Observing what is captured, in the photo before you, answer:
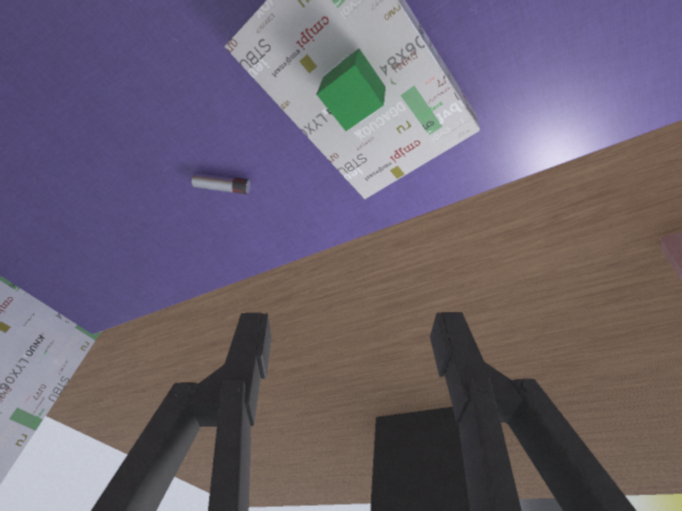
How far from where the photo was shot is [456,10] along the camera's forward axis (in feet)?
1.094

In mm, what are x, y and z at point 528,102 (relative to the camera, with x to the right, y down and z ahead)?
(177, -144, 378)

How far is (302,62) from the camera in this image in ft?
1.125

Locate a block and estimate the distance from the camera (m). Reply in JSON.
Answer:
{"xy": [352, 91], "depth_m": 0.316}

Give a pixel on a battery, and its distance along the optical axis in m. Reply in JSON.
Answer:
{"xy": [221, 183], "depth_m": 0.468}

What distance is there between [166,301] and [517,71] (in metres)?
0.603

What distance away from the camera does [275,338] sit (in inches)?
96.07

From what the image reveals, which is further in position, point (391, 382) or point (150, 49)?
point (391, 382)

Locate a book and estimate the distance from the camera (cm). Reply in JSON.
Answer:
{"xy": [399, 58], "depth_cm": 33.1}

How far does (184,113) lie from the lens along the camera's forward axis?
42.9 centimetres

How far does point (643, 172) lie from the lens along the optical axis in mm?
1415

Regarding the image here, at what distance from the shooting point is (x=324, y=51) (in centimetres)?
33.5

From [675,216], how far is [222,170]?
5.762 feet

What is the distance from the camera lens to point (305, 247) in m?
0.547

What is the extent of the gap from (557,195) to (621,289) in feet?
2.158

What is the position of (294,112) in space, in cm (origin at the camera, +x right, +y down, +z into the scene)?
(-4.3, -13.4, 37.5)

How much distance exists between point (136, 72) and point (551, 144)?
42.4cm

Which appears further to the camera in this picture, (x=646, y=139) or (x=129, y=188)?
(x=646, y=139)

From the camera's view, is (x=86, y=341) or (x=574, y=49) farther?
(x=86, y=341)

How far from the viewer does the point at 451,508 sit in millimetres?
2351
